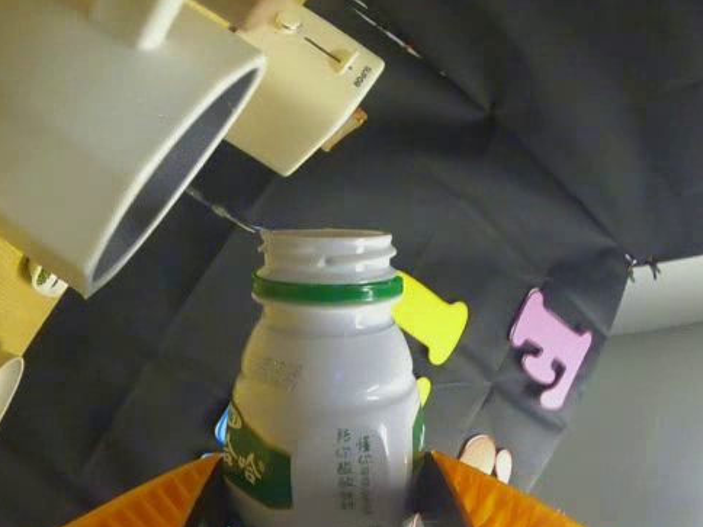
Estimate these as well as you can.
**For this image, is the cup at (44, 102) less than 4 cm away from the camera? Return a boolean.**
false

